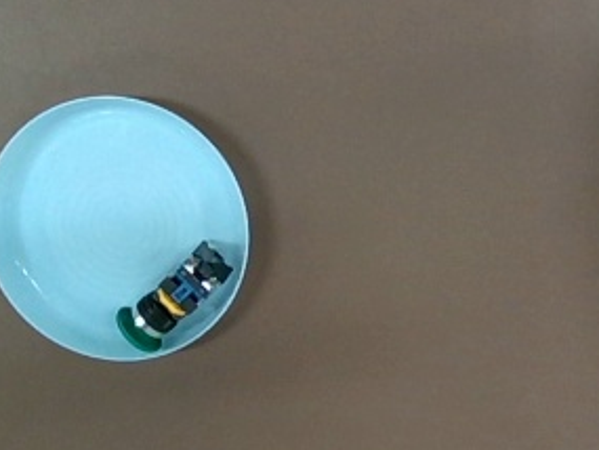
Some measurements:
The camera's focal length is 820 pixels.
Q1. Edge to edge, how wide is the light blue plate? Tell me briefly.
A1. It's about 186mm across.

